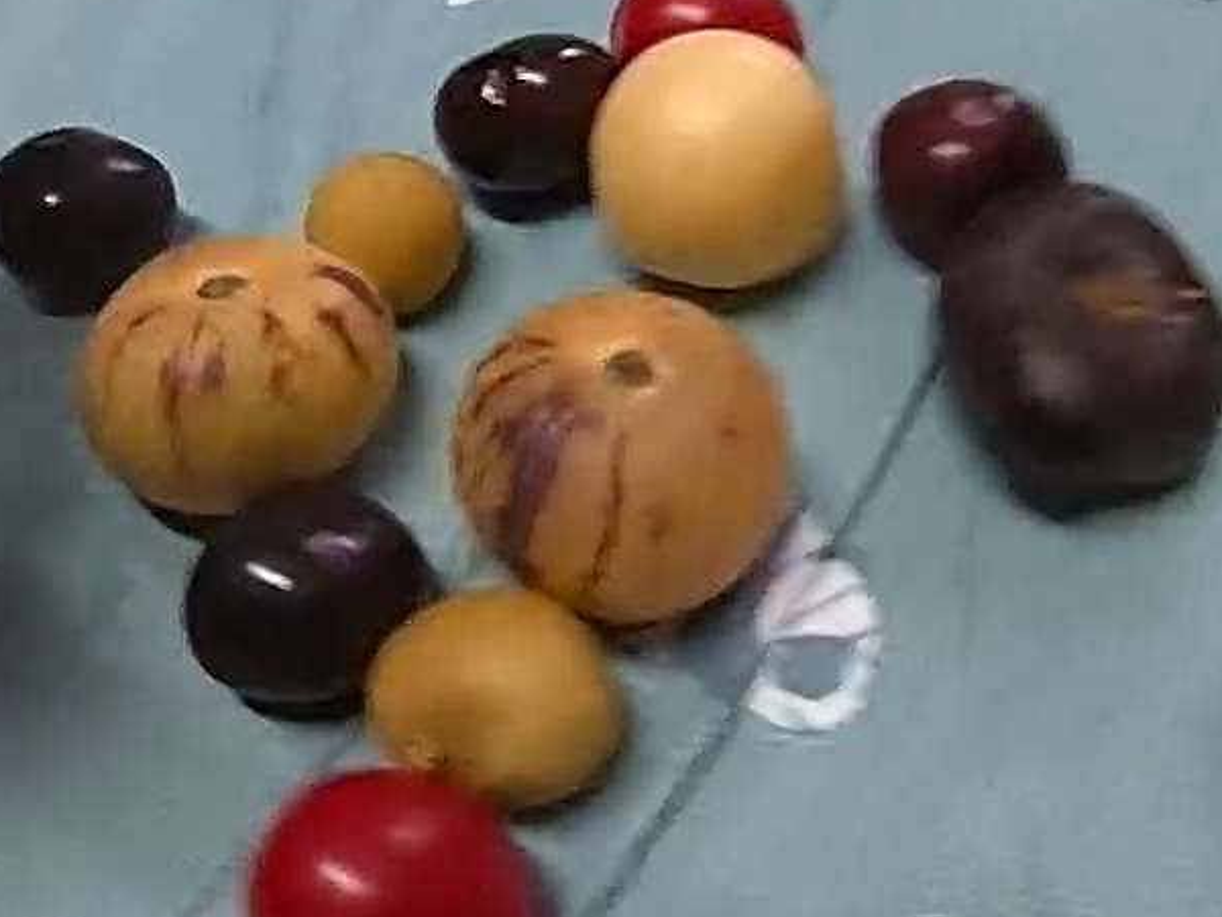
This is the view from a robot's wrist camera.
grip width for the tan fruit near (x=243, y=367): 4.4 centimeters.
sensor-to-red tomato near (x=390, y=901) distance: 12.5 centimeters.
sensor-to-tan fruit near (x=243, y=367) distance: 15.6 centimeters.
